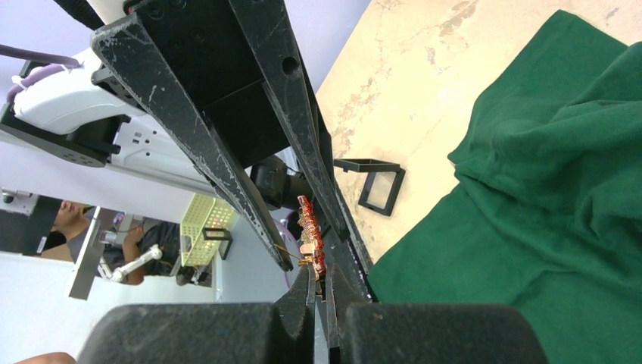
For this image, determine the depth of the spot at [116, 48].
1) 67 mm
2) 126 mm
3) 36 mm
2
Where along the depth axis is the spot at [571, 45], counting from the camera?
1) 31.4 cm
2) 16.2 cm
1
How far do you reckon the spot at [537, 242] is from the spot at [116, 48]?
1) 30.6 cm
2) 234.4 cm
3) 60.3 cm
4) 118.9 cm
1
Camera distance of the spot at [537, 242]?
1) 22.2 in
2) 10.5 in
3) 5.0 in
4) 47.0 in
2
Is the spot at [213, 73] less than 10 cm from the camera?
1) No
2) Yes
1
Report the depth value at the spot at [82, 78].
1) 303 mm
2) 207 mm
1
